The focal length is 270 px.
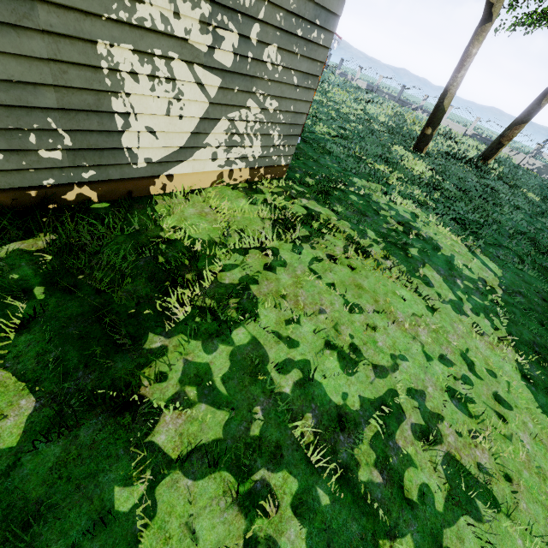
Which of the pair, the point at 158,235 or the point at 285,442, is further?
the point at 158,235

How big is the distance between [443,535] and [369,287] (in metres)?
3.32

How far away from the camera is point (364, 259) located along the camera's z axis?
5684mm

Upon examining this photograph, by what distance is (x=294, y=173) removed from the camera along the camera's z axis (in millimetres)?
7973

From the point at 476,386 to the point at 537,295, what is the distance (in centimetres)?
481

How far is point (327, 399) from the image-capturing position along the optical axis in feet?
10.5

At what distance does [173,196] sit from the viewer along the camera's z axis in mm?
5191

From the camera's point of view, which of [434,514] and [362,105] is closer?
[434,514]

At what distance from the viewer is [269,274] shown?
4.47m

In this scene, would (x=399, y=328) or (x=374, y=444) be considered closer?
(x=374, y=444)

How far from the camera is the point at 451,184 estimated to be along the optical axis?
11930 millimetres

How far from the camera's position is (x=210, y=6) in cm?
379

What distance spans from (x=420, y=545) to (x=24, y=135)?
239 inches

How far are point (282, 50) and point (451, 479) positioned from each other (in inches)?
270

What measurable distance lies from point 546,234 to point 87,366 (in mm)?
16334

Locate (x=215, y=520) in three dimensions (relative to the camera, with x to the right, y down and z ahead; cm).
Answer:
(-46, 195, 217)

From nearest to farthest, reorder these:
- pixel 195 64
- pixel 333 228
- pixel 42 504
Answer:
pixel 42 504, pixel 195 64, pixel 333 228

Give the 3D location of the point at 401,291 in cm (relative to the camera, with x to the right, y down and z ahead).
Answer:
(244, 34, 525)

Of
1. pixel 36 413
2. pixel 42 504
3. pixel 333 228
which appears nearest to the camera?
pixel 42 504

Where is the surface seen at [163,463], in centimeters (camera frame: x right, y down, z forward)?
(-93, 161, 233)

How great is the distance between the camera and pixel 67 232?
3.71 meters

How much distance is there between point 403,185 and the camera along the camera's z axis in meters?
10.3

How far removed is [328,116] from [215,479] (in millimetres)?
17356
